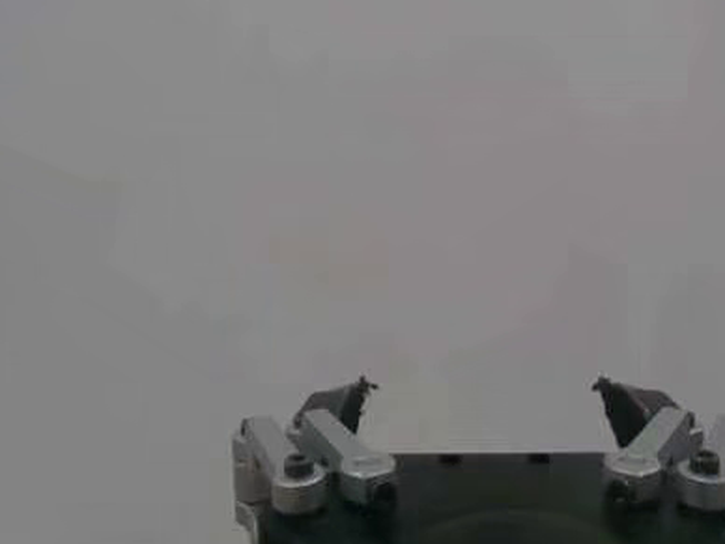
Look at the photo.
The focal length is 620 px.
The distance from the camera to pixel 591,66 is 63.3 centimeters.
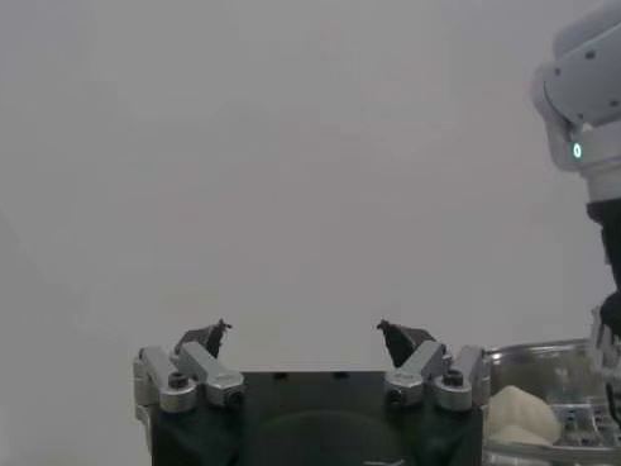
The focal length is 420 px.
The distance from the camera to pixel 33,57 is 62.0 centimeters.
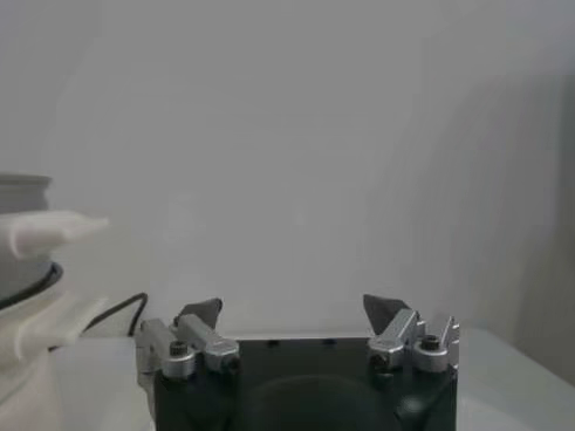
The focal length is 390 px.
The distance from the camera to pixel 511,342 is 57.6 centimeters.
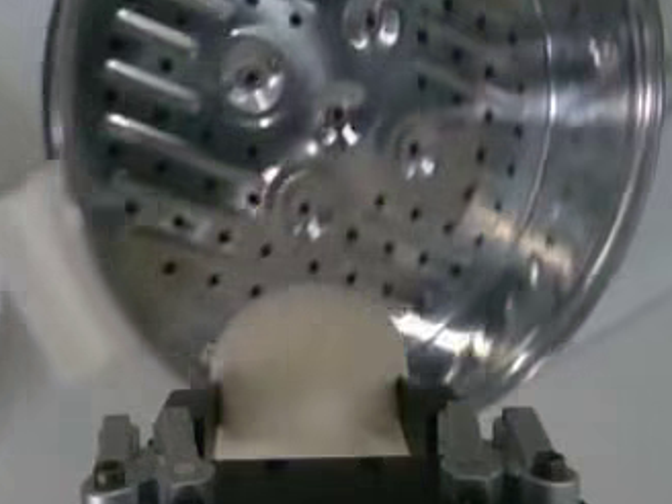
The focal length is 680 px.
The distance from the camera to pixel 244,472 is 17.2 centimeters.
